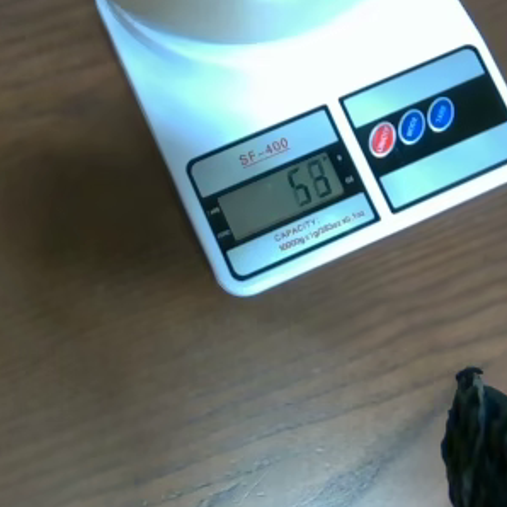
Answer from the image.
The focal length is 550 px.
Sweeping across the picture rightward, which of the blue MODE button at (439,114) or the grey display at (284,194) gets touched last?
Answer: The blue MODE button
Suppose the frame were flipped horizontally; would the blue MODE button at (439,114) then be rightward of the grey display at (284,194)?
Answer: No
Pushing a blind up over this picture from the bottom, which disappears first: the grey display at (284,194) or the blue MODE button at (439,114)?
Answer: The grey display
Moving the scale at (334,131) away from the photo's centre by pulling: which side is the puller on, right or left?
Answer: Right
